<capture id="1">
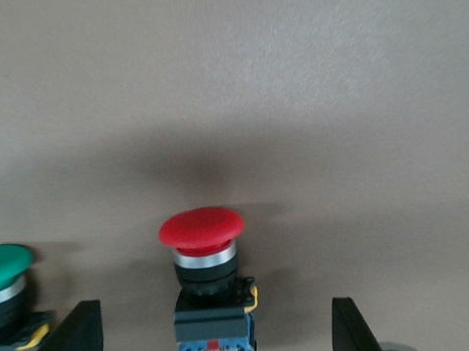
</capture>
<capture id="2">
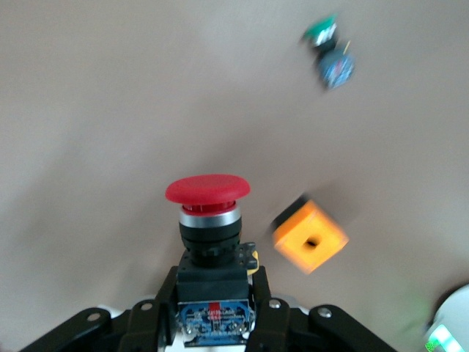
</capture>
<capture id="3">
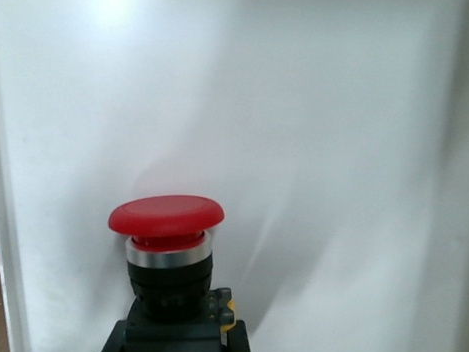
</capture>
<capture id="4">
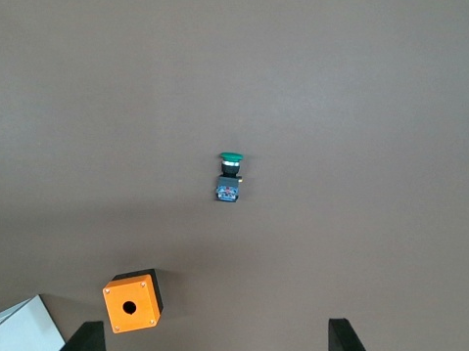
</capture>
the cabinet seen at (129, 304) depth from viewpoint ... 61.4 cm
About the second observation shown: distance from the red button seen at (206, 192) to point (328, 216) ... 38.6 cm
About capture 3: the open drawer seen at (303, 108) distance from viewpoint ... 18.2 cm
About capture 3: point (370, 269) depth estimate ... 20.3 cm
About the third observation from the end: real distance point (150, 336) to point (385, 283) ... 55.3 cm
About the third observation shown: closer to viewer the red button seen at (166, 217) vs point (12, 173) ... the red button seen at (166, 217)
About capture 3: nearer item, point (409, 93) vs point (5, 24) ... point (5, 24)
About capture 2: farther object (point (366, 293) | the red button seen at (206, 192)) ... point (366, 293)
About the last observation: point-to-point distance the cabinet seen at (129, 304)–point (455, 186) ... 58.6 cm
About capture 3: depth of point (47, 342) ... 18.7 cm
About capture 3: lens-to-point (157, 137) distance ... 17.6 cm
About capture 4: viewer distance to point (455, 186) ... 64.2 cm
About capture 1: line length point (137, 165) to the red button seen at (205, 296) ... 7.3 cm
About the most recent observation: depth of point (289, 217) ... 65.1 cm
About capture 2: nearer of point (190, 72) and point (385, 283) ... point (190, 72)
